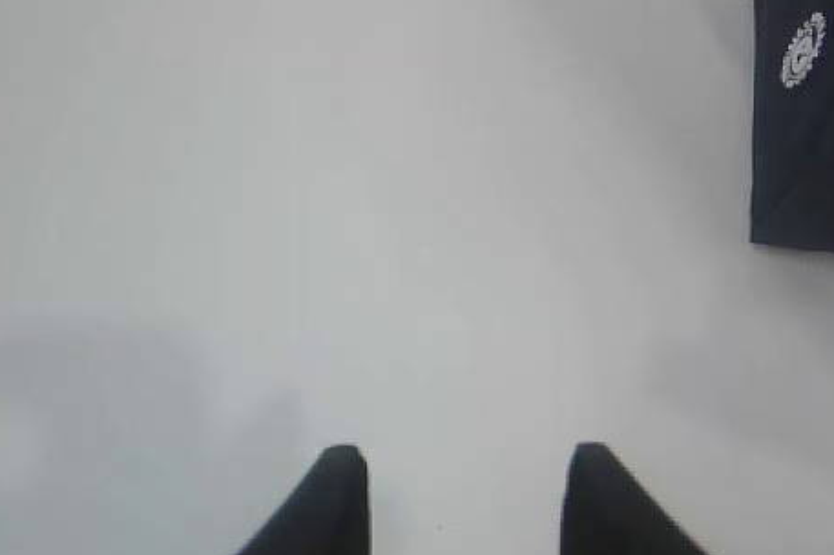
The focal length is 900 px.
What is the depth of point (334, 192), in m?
0.47
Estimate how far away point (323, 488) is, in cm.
10.3
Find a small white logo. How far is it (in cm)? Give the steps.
Location: (802, 53)
Edge pixels: (785, 85), (824, 15)
Size in the image = √((824 − 785)² + (85 − 15)²) = 80 px
Physical size ≈ 3.7 cm
Depth = focal length × physical size ÷ size in the image = 900 × 3.7 ÷ 80 = 41.6 cm
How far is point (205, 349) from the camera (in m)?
0.41
